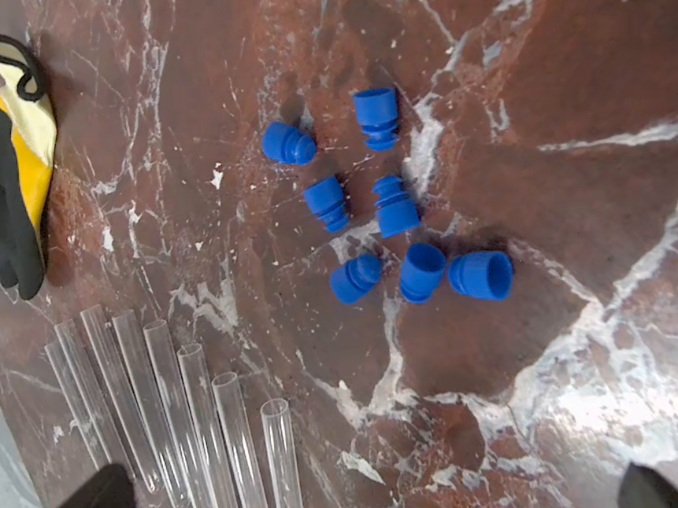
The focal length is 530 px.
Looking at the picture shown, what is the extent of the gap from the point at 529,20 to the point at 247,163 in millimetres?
157

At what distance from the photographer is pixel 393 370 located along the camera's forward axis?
0.805 ft

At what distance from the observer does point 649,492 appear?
8.7 cm

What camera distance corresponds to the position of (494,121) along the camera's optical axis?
173 millimetres

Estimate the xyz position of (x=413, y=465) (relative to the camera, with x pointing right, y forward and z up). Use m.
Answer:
(0.036, 0.257, -0.089)

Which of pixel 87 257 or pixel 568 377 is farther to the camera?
pixel 87 257

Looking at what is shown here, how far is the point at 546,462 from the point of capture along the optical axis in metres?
0.205

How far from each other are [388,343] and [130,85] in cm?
21.1

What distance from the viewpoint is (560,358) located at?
18.7cm

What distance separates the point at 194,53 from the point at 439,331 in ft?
0.579

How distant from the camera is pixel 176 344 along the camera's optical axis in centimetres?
38.1

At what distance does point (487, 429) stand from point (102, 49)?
0.295 m

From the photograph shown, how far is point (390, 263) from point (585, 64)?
0.354 feet

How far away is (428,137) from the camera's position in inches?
7.57

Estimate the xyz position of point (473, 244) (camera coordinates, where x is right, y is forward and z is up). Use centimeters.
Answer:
(5.0, 19.5, 0.4)

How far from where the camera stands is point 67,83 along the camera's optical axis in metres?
0.372

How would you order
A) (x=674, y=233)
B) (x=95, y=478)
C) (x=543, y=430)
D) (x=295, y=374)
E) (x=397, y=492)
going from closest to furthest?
(x=95, y=478), (x=674, y=233), (x=543, y=430), (x=397, y=492), (x=295, y=374)

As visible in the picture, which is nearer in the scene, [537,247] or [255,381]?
[537,247]

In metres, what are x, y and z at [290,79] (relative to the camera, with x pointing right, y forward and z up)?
(-0.021, 0.229, 0.072)

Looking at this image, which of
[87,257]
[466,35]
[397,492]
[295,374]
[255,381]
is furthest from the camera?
[87,257]

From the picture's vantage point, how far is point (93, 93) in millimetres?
352
